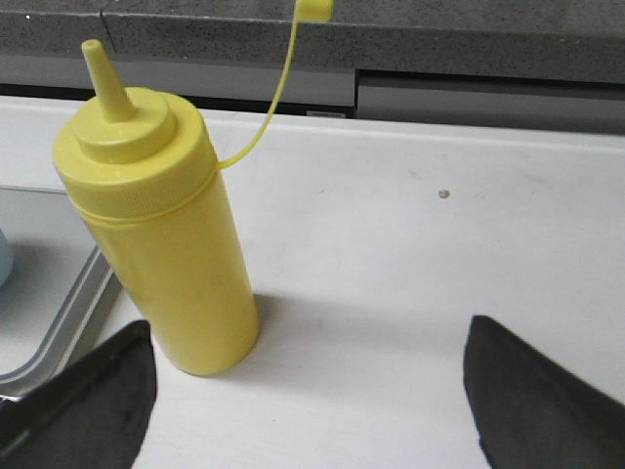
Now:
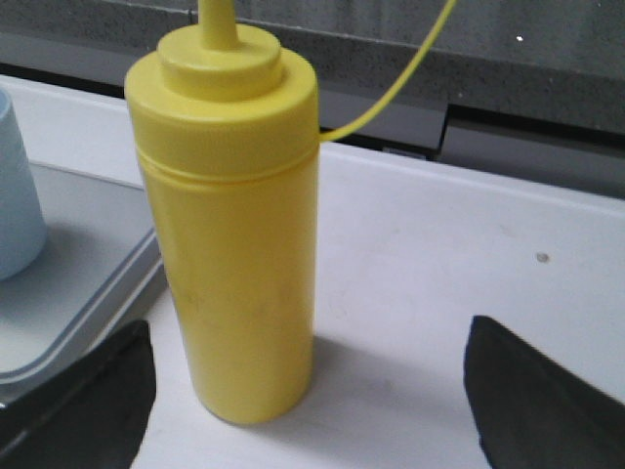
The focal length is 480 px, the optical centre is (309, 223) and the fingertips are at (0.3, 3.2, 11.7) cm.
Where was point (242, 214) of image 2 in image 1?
[167, 237]
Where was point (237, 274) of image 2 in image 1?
[173, 277]
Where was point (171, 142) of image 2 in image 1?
[99, 201]
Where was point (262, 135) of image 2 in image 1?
[167, 183]
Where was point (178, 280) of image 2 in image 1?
[129, 287]
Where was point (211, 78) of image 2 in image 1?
[119, 148]
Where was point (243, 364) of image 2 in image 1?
[196, 335]
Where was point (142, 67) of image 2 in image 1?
[60, 141]
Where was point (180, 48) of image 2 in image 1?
[88, 126]
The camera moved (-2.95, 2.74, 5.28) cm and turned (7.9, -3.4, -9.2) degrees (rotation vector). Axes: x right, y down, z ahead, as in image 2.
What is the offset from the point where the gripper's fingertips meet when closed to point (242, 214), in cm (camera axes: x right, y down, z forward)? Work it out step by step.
Match in image 1: (167, 237)
Lens distortion: small
With the camera's turn undone = (167, 237) rotated by (-7.9, 3.4, 9.2) degrees = (190, 282)
Parallax in y = 282 - 214 = 68 px
Pixels from centre = 282 - 223 = 59 px
Depth = (focal length * move down - pixels from centre * move ahead) / parallax = (480 * 2.74 - 59 * 5.28) / 68 = (1315.2 - 311.52) / 68 = 1003.68 / 68 = 14.8 cm
Right of the camera = (x - centre x) * depth / focal length = (242 - 309) * 14.8 / 480 = -2.1 cm
Down from the camera = (y - centre y) * depth / focal length = (214 - 223) * 14.8 / 480 = -0.3 cm
Offset = (right, down, depth) - fingertips = (-2.1, -0.3, 14.8) - (0.3, 3.2, 11.7) = (-2.4, -3.5, 3.1) cm
Would closing now pinch that exact spot? no
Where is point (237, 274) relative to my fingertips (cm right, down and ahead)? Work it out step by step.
Match in image 1: (173, 277)
Lens distortion: small
With the camera's turn undone = (173, 277) rotated by (-7.9, 3.4, 9.2) degrees = (188, 323)
Parallax in x = 188 - 237 = -49 px
Pixels from centre = 188 - 309 = -121 px
Depth = (focal length * move right - pixels from centre * move ahead) / parallax = (480 * (-2.95) - (-121) * 5.28) / (-49) = (-1416 - (-638.88)) / (-49) = -777.12 / (-49) = 15.9 cm
Right of the camera = (x - centre x) * depth / focal length = (237 - 309) * 15.9 / 480 = -2.4 cm
Down from the camera = (y - centre y) * depth / focal length = (274 - 223) * 15.9 / 480 = 1.7 cm
Offset = (right, down, depth) - fingertips = (-2.4, 1.7, 15.9) - (0.3, 3.2, 11.7) = (-2.7, -1.5, 4.2) cm
Would closing now pinch that exact spot? no
